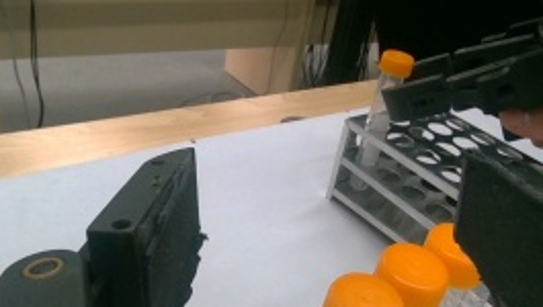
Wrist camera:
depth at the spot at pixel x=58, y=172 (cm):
34.0
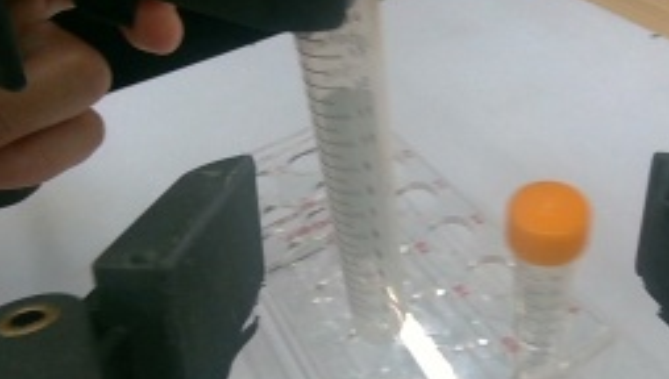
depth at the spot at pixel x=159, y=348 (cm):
7.2
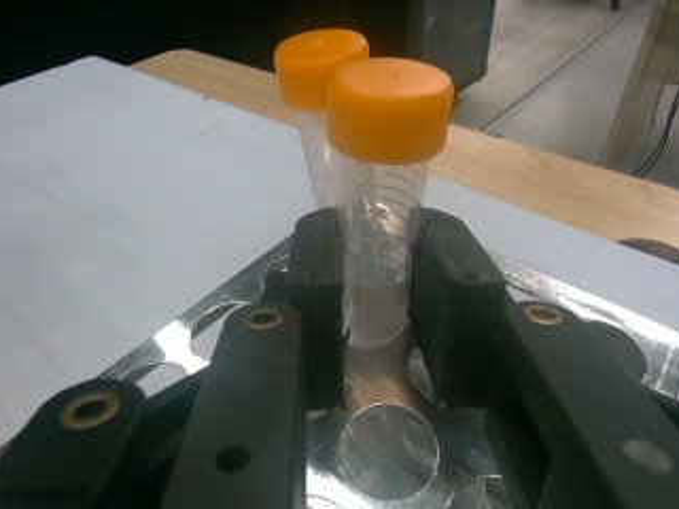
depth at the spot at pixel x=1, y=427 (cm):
18.0
